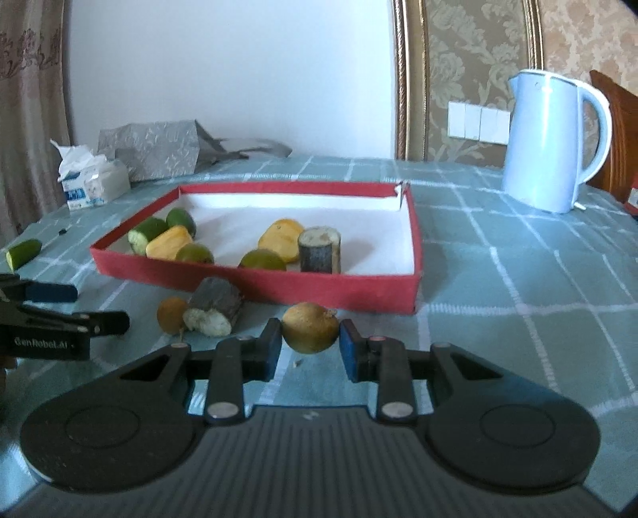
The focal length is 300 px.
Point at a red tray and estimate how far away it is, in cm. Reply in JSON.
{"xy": [342, 290], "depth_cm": 20.1}
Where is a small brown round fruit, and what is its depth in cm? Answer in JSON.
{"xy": [310, 327], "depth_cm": 13.4}
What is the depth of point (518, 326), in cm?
18.1
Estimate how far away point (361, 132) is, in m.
0.767
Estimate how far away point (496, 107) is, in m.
0.573
